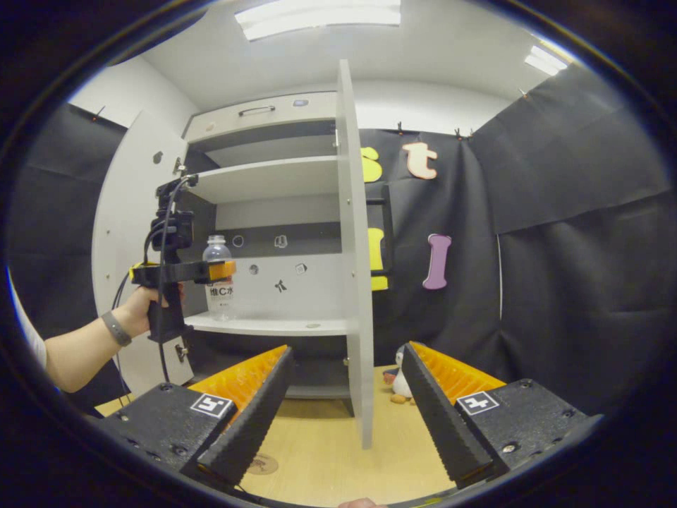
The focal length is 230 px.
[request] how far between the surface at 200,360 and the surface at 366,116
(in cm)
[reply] 160.7
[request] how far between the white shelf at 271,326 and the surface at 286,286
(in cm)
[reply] 24.6
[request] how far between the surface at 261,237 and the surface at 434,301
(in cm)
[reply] 84.4
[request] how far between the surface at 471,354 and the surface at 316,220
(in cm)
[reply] 110.1
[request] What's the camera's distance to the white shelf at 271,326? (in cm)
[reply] 56.0
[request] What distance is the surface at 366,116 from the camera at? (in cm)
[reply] 114.8
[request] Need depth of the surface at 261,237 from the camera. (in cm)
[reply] 79.6
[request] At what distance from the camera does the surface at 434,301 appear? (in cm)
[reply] 100.4
